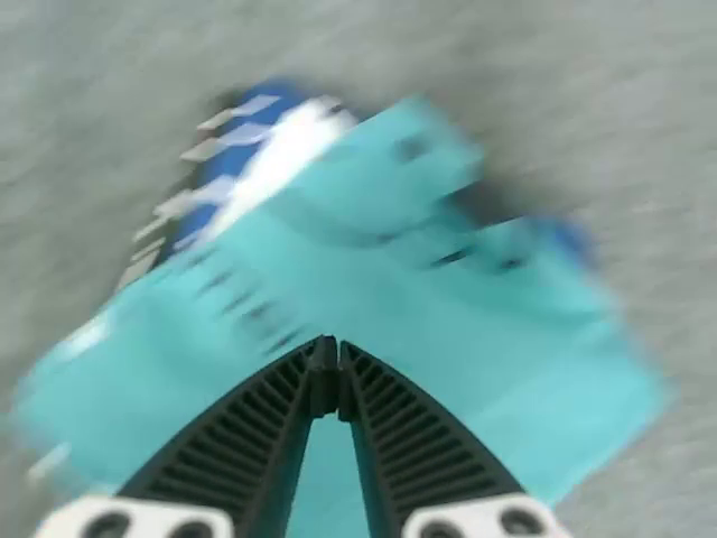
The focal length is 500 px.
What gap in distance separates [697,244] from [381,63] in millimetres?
213

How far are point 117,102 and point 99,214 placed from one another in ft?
0.15

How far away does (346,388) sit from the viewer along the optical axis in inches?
4.57

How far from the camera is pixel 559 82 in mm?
266

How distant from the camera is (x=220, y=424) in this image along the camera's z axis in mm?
97

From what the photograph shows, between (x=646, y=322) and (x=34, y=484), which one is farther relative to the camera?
(x=646, y=322)

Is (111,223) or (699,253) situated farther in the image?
(699,253)

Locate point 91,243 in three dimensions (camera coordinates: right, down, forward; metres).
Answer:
(-0.112, -0.010, 0.204)

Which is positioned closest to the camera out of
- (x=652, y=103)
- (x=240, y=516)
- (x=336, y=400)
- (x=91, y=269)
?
(x=240, y=516)

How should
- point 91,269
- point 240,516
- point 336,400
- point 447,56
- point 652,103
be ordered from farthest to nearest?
point 652,103
point 447,56
point 91,269
point 336,400
point 240,516

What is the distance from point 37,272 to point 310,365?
0.473 feet

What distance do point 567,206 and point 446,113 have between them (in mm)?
84

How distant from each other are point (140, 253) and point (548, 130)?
207mm

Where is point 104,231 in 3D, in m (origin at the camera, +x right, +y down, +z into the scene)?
(-0.107, -0.015, 0.205)

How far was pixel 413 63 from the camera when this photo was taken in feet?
0.79

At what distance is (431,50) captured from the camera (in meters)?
0.24

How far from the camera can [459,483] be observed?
8.4cm

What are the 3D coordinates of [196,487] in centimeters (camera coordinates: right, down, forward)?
(-2.8, 3.5, 8.1)

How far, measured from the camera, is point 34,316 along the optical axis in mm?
200

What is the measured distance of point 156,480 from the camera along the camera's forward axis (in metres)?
0.08

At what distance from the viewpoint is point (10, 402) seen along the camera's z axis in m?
0.20

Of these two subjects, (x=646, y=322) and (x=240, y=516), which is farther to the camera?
(x=646, y=322)

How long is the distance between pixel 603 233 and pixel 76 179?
0.26 meters
